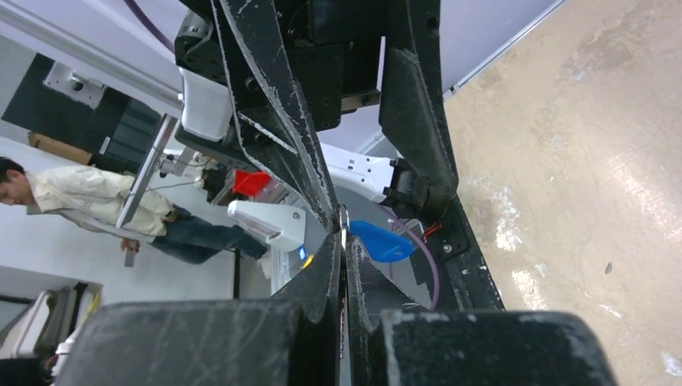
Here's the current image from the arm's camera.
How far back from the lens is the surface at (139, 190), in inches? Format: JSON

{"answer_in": 42.8}

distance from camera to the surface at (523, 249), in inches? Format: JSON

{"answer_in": 20.2}

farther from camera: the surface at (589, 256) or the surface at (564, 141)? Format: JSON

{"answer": "surface at (564, 141)"}

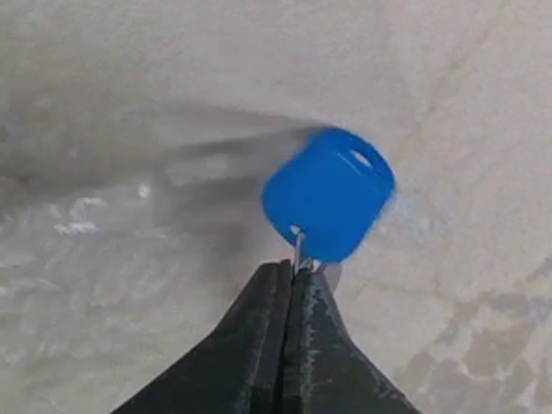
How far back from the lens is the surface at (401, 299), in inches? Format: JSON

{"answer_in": 8.8}

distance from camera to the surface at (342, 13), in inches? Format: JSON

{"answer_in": 6.9}

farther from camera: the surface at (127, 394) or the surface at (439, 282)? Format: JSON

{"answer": "surface at (439, 282)"}

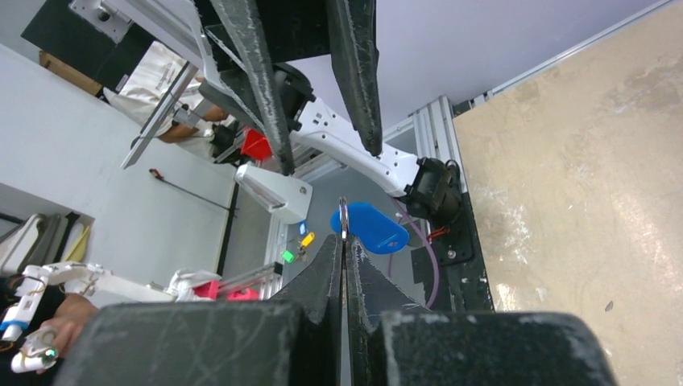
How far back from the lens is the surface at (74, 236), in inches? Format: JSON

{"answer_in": 83.2}

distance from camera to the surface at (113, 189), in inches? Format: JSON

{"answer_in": 93.2}

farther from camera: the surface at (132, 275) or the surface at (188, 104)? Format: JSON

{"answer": "surface at (132, 275)"}

